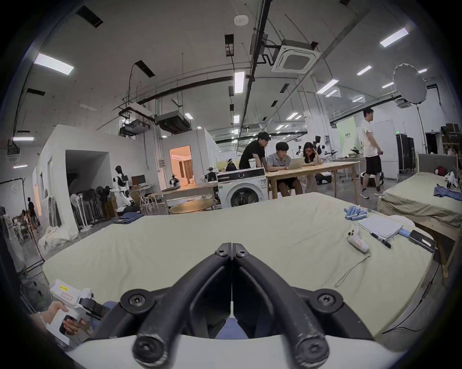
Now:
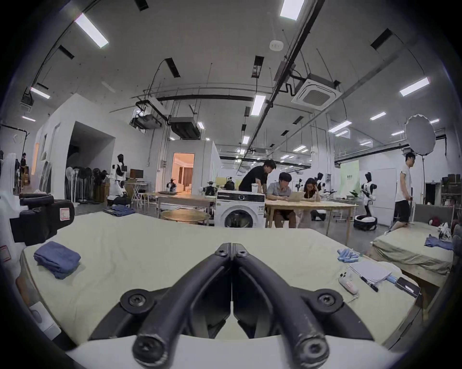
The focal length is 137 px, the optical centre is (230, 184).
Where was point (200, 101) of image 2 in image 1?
[181, 92]
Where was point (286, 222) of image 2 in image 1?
[293, 190]
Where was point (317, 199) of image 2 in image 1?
[318, 162]
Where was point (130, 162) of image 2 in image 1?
[129, 171]
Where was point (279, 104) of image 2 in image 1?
[260, 76]
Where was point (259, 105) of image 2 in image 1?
[240, 82]
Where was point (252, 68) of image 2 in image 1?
[225, 48]
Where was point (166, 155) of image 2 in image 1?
[162, 154]
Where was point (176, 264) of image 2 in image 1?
[185, 251]
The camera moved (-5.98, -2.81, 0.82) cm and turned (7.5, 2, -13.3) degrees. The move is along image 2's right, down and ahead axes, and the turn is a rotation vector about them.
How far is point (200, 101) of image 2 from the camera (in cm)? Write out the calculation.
Match in image 1: (181, 92)
Lens distortion: too large to triangulate
Estimated depth ≈ 646.1 cm
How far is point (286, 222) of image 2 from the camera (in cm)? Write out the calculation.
Match in image 1: (293, 190)
Lens distortion: small
Corrected for the turn = (293, 190) rotated by (-7.5, -2, 13.3) degrees = (283, 222)
Parallax in x = 283 - 286 = -3 px, too small to triangulate
Estimated depth ≈ 224.8 cm
